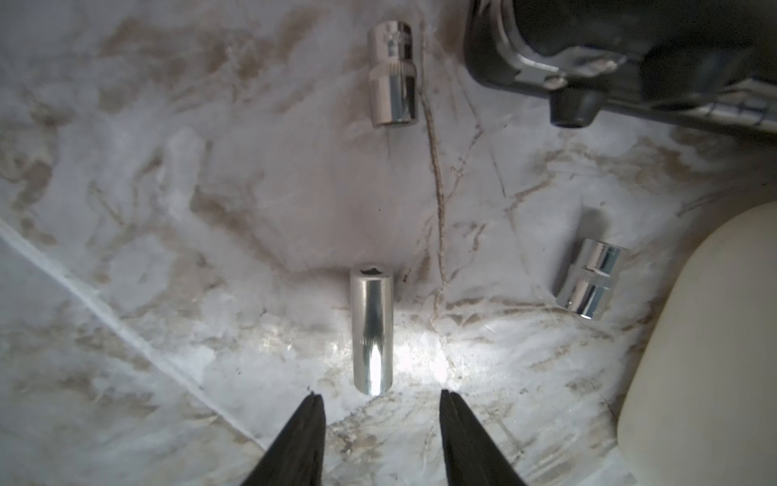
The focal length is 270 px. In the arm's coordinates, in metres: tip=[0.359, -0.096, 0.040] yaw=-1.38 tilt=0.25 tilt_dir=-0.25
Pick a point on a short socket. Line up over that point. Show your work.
Short socket: pixel (389, 37)
Going straight down, the gripper lands at: (379, 371)
Gap right in the picture ≈ 0.004 m
Gap up in the picture ≈ 0.110 m
Picture right, in the arm's axes = (cos(yaw), sin(yaw)) = (cos(-1.38), sin(-1.38)) = (0.190, -0.982)
Picture up, in the arm's axes = (-sin(yaw), cos(yaw)) = (0.982, 0.190)
Move = gap right × picture right + gap up × picture up = 0.004 × (0.190, -0.982) + 0.110 × (0.982, 0.190) = (0.109, 0.017) m
Goal = tip + move = (0.359, -0.096) + (0.109, 0.017) = (0.468, -0.079) m
Distance to move = √(0.109² + 0.017²) = 0.110 m
Lined up to begin with (within 0.02 m)? 0.110 ≥ 0.02, so no
